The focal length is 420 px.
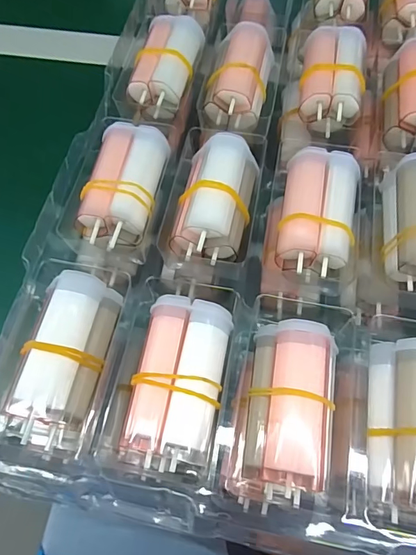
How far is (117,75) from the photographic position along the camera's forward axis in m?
0.267

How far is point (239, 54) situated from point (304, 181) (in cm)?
10.1

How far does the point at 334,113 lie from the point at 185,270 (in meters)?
0.128

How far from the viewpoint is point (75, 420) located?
0.178 m

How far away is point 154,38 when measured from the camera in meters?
0.267

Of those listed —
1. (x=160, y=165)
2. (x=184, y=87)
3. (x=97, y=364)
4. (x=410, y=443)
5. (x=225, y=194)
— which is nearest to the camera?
(x=410, y=443)

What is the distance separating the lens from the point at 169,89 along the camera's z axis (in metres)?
0.256

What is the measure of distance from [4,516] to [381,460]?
89.5 centimetres

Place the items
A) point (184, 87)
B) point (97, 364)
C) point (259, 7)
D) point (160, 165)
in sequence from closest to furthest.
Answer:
point (97, 364) < point (160, 165) < point (184, 87) < point (259, 7)

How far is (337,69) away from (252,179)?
0.085 meters

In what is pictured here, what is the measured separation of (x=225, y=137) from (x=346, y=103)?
8.0 cm

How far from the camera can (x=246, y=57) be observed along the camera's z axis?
0.838ft

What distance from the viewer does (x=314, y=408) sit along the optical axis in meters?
0.164

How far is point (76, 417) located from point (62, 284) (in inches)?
2.33

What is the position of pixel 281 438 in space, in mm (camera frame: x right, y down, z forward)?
(28, 62, 161)

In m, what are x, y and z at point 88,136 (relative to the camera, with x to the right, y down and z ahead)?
(-0.073, -0.086, 0.257)

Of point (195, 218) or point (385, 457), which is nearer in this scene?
point (385, 457)

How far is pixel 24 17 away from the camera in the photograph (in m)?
0.473

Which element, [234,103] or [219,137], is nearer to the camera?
[219,137]

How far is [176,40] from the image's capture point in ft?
0.883

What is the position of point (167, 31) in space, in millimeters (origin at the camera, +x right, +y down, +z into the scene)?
(-26, -159, 271)

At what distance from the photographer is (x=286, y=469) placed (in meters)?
0.155
